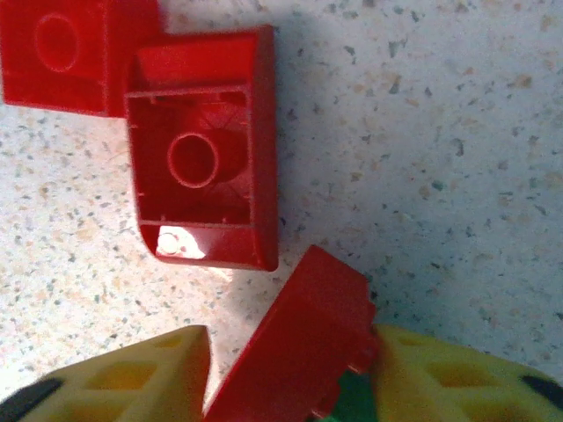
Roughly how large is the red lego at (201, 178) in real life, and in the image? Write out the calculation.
Real size ≈ 5.5 cm
Endpoints: (199, 35), (203, 265)
Size in the image = √((203 - 199)² + (265 - 35)²) = 230 px
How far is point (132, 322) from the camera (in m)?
0.123
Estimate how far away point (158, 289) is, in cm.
11.7
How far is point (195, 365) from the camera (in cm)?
8.1
